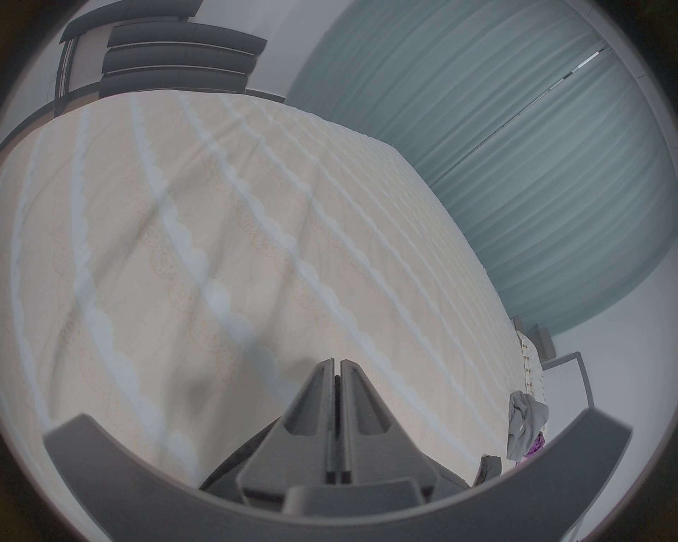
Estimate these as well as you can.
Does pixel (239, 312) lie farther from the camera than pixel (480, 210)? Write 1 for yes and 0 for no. 0
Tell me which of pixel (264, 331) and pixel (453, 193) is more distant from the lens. pixel (453, 193)
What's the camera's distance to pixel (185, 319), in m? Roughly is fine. 0.09 meters
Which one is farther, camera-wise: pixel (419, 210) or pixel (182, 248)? pixel (419, 210)
